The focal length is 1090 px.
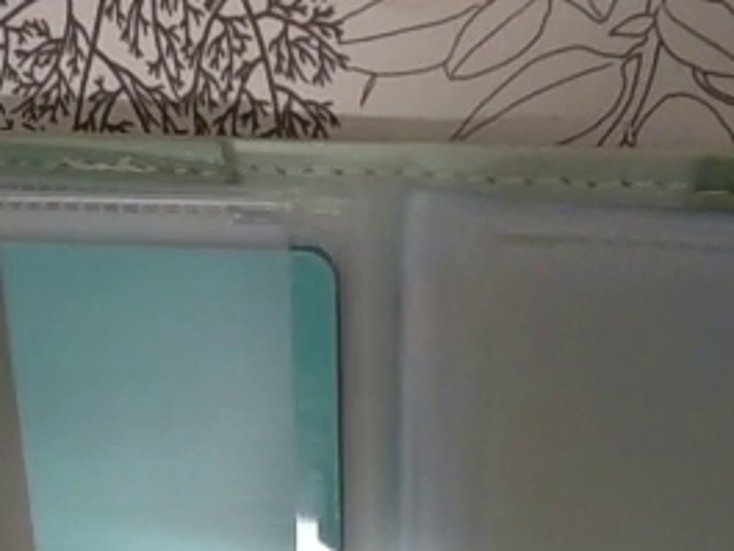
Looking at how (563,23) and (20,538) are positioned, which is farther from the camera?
(20,538)

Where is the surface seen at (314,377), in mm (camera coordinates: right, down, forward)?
(-5, 10, 107)

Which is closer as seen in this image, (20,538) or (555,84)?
(555,84)

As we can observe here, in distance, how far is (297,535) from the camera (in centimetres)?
11.1

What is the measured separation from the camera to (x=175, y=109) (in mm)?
113

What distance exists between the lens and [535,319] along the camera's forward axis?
0.328 ft

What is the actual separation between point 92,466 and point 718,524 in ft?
0.213

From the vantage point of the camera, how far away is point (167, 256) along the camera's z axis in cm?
10.9

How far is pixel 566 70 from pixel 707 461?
0.037 m

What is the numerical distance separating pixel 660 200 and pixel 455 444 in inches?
1.15

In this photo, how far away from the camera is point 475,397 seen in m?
0.103

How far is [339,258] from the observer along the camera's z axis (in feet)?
0.342

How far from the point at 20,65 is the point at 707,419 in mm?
79

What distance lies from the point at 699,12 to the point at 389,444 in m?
0.048

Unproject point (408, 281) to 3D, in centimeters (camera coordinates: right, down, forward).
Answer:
(0.4, 0.1, 10.2)

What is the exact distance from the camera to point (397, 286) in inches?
4.05

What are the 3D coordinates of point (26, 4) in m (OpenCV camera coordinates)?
(-0.036, -0.029, 0.116)

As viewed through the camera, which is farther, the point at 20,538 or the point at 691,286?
the point at 20,538

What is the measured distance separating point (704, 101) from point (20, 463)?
0.263 feet

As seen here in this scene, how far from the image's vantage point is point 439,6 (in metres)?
0.102

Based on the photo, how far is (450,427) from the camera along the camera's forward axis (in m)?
0.104
